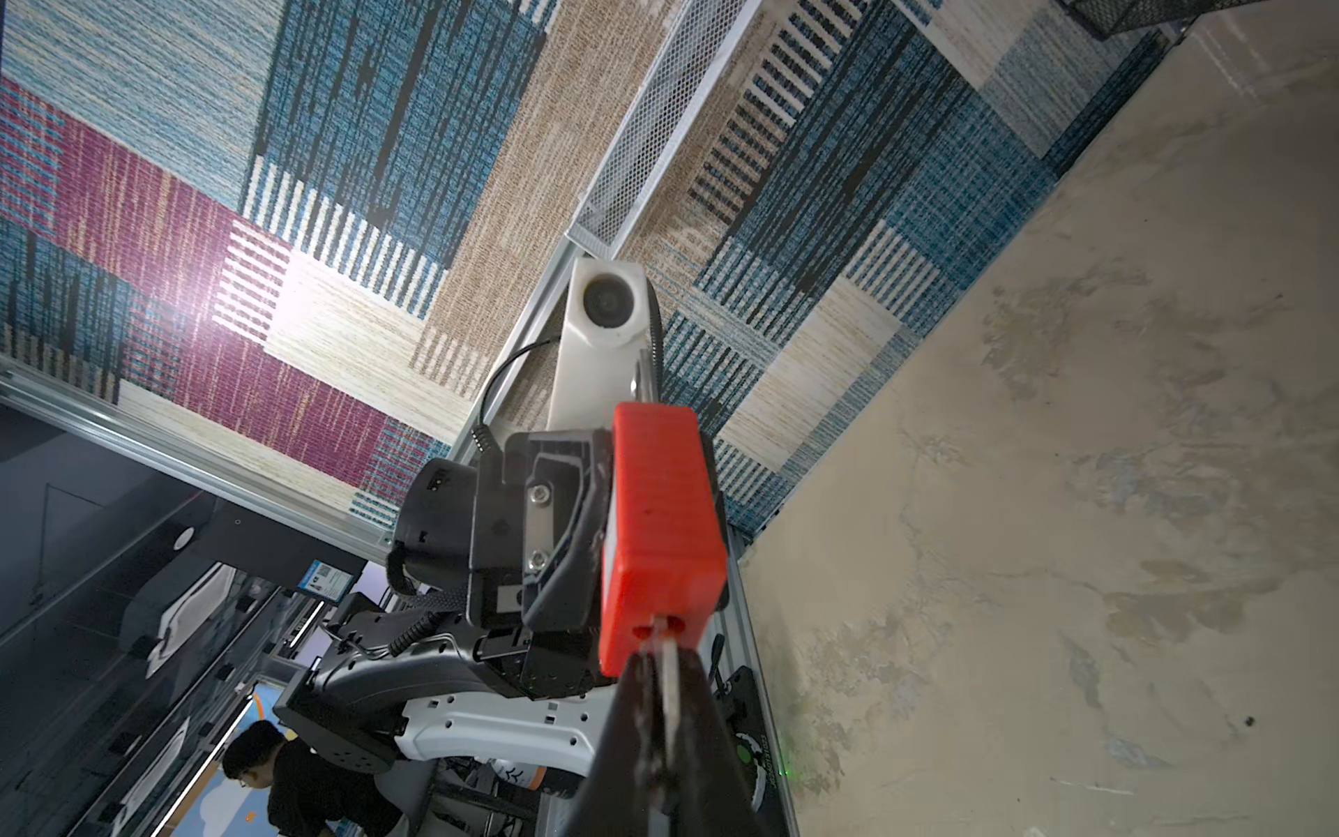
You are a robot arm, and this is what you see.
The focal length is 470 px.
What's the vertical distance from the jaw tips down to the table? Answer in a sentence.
The tool tip's height over the table is 30.8 cm.
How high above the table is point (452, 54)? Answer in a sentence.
Point (452, 54) is 56.7 cm above the table.
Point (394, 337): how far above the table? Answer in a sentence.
Point (394, 337) is 52.3 cm above the table.
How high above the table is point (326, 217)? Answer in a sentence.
Point (326, 217) is 63.0 cm above the table.
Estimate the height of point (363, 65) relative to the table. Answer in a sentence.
Point (363, 65) is 63.7 cm above the table.
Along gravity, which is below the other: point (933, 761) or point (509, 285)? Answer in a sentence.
The one that's lower is point (933, 761).
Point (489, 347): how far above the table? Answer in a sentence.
Point (489, 347) is 42.0 cm above the table.
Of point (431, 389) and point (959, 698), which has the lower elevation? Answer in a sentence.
Of point (431, 389) and point (959, 698), point (959, 698) is lower.
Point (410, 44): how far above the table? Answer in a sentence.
Measured up from the table, point (410, 44) is at 60.4 cm.
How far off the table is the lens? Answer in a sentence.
The camera is 35.6 cm above the table.
